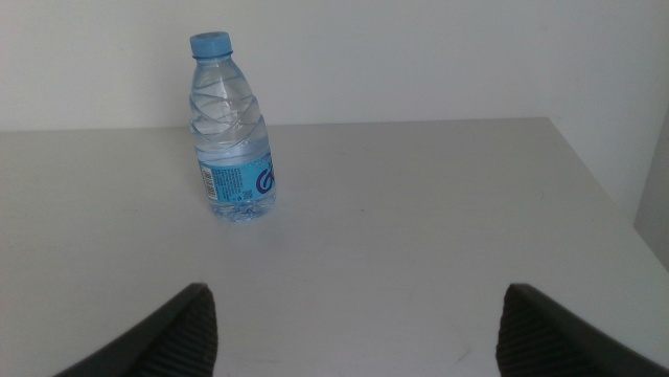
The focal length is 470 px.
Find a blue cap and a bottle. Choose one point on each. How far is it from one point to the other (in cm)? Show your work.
Blue cap: at (210, 43), depth ≈ 36.3 cm
Bottle: at (228, 130), depth ≈ 38.5 cm
Difference across the image ≈ 6.4 cm
Depth difference = 38.5 - 36.3 = 2.2 cm
Distance = √(difference across the image² + depth difference²) = √(6.4² + 2.2²) = 6.8 cm
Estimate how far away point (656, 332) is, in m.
0.30
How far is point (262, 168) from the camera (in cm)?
41.6
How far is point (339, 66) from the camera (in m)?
0.60
